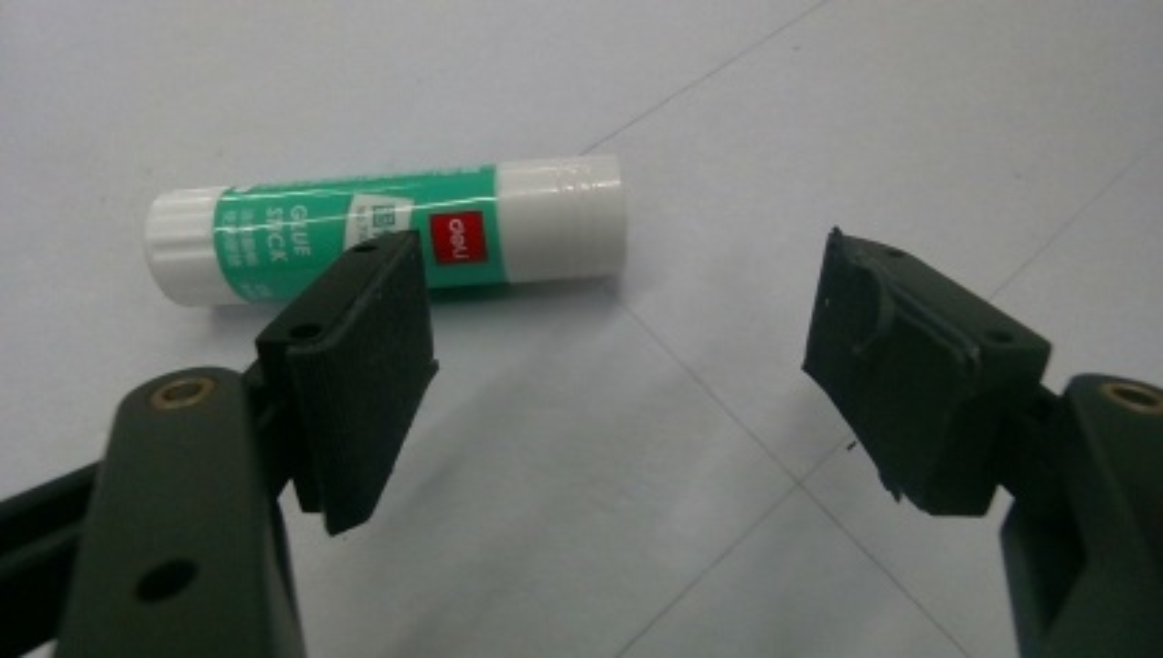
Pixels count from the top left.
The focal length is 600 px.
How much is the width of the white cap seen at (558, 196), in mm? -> 25 mm
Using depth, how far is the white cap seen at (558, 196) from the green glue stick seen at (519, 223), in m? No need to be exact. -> 0.01 m
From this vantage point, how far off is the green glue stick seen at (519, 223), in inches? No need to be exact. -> 5 in
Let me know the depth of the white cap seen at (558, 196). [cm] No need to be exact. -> 12 cm
